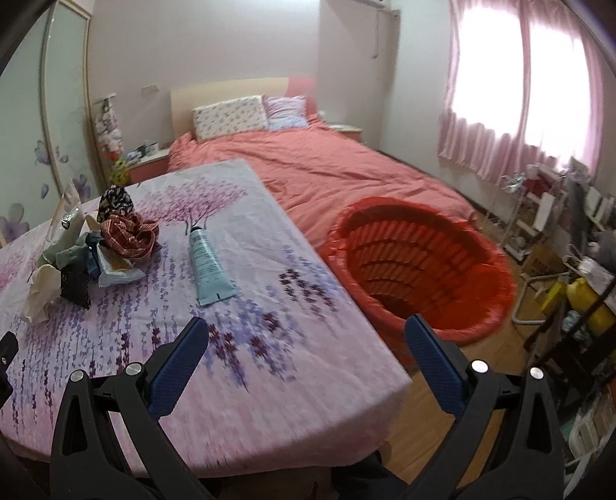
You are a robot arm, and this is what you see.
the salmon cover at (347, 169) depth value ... 1.209 m.
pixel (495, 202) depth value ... 1.741 m.
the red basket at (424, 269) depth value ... 0.427 m.
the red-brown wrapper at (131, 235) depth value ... 0.218 m.
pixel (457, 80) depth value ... 1.593 m.
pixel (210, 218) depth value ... 0.328 m.
